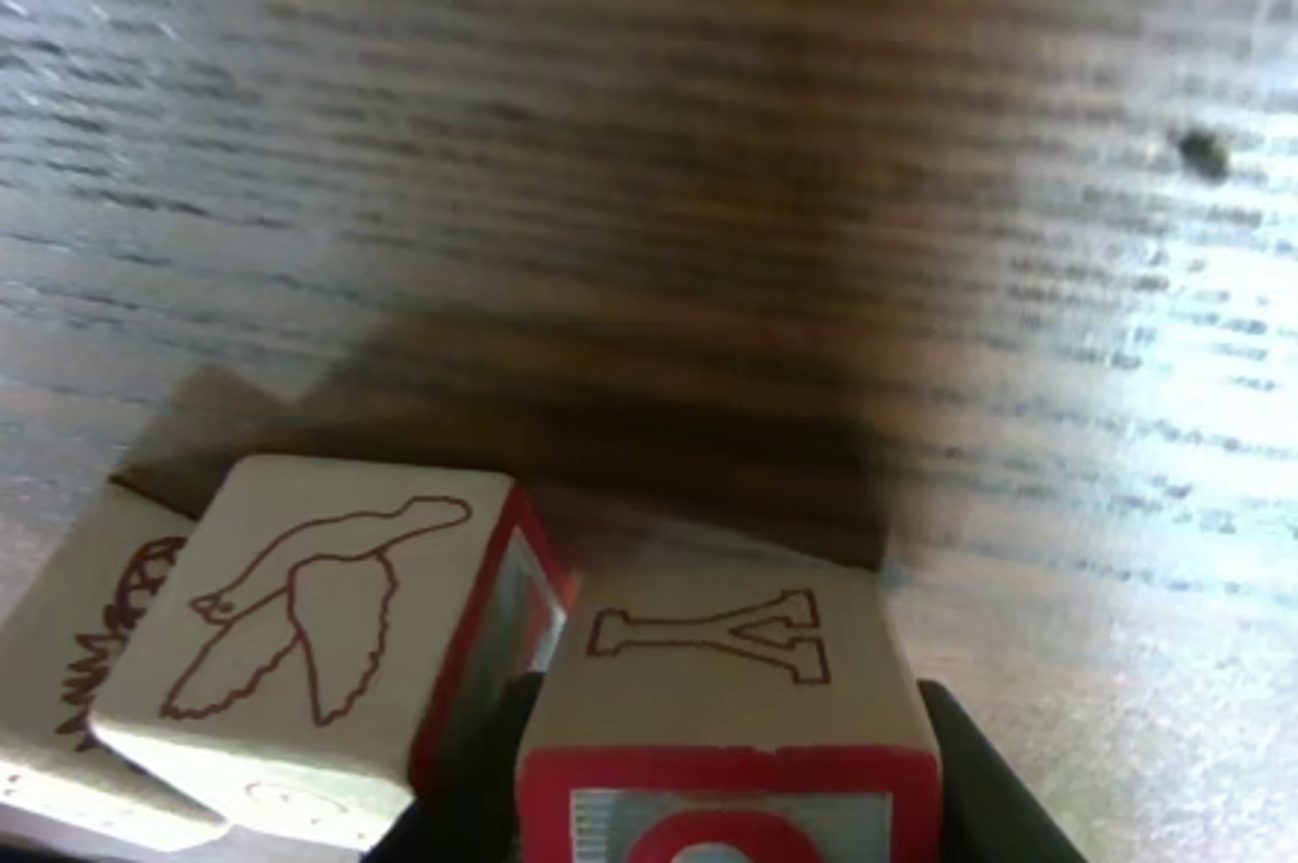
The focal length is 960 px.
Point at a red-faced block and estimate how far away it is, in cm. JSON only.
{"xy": [729, 767], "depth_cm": 6.9}
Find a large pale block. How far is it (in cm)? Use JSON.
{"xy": [359, 606], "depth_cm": 8.3}
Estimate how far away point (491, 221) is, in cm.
6.6
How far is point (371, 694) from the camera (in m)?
0.078
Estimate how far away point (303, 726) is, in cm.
7.7
